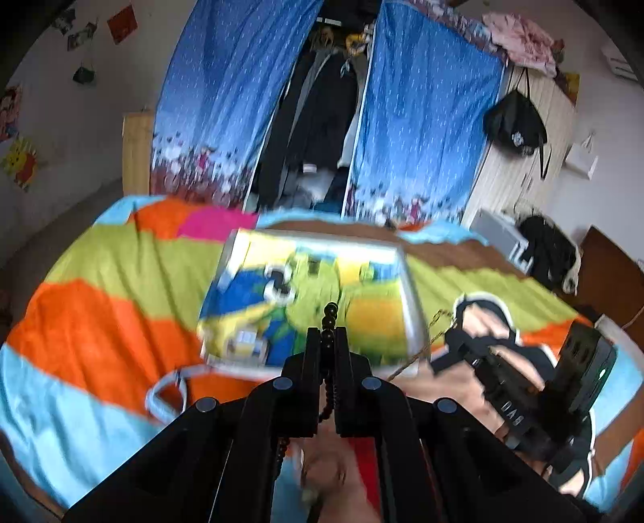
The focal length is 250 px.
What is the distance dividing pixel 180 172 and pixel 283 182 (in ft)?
1.768

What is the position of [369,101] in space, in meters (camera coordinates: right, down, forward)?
(0.197, -0.727, 0.864)

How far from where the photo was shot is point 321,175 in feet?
4.065

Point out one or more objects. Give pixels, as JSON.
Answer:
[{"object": "bedspread", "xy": [100, 313]}, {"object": "black bead string", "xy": [329, 317]}]

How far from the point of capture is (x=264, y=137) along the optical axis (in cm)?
95.9

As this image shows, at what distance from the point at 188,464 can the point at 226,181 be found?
118.0 cm

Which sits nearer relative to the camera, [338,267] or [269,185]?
[338,267]

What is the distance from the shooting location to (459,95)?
818mm

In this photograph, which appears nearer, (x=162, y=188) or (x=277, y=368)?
(x=277, y=368)

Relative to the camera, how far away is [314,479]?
0.228 meters

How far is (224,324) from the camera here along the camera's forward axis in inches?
14.40

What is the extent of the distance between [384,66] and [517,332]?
1.104 metres

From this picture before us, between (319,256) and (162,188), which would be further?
(162,188)

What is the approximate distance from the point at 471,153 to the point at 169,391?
137.1cm

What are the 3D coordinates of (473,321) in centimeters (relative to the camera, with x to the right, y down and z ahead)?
(34.8, 11.7, 48.9)

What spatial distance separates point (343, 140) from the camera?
1.103 m

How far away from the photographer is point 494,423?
0.317 meters

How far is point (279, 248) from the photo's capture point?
46.8 centimetres
